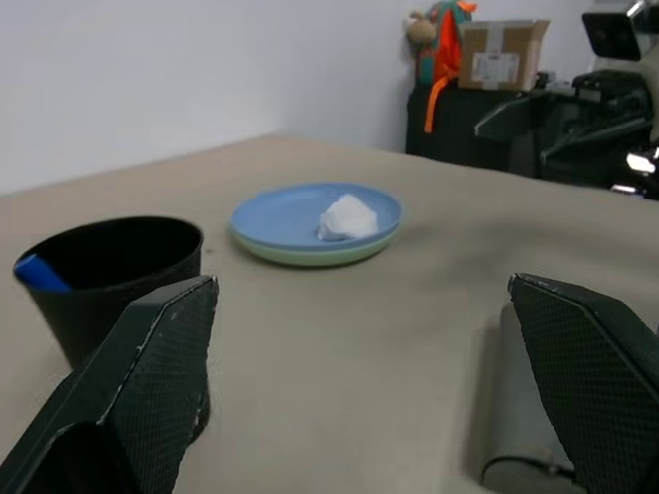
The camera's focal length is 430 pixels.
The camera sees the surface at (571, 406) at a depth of 7.6 cm.
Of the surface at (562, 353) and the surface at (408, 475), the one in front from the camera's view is the surface at (562, 353).
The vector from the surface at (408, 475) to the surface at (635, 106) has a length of 27.3 cm.
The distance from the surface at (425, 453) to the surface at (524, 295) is 15.5 cm.
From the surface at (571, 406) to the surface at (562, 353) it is 0.9 cm.
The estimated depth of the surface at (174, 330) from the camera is 7.6 cm.
